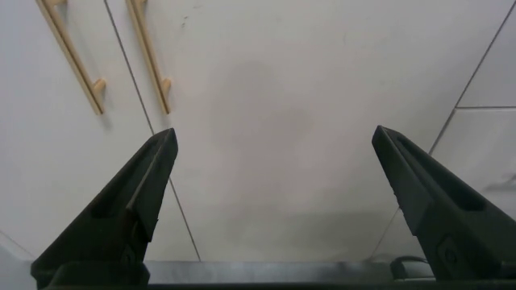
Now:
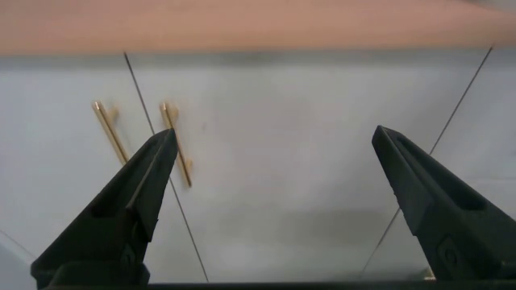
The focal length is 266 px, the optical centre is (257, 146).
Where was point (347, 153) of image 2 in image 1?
[361, 124]
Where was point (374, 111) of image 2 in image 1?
[394, 68]
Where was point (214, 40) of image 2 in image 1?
out of view
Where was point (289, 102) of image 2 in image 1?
[293, 56]
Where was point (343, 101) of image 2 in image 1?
[357, 55]
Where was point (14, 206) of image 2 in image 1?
out of view
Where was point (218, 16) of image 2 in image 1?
out of view
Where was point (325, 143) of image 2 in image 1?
[335, 112]
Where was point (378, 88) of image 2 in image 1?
[399, 36]
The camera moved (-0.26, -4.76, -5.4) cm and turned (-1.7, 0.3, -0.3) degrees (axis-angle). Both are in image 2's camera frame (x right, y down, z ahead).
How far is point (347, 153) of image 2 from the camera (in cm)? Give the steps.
Same point in image 1: (361, 124)
Lens distortion: small
With the camera's turn undone = (361, 124) rotated by (1.7, -0.3, 0.3) degrees = (360, 117)
Parallax in y = 117 − 153 = -36 px
Pixels from centre = 117 − 146 = -29 px
Depth = (focal length × move down − pixels from centre × move ahead) ÷ parallax = (266 × (-4.76) − (-29) × (-5.4)) ÷ (-36) = (-1266.16 − 156.6) ÷ (-36) = -1422.76 ÷ (-36) = 39.5 cm
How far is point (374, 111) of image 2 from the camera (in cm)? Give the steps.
Same point in image 1: (394, 68)
Lens distortion: small
With the camera's turn undone = (394, 68) rotated by (1.7, -0.3, 0.3) degrees = (394, 60)
Parallax in y = 60 − 111 = -51 px
Pixels from centre = 60 − 146 = -86 px
Depth = (focal length × move down − pixels from centre × move ahead) ÷ parallax = (266 × (-4.76) − (-86) × (-5.4)) ÷ (-51) = (-1266.16 − 464.4) ÷ (-51) = -1730.56 ÷ (-51) = 33.9 cm
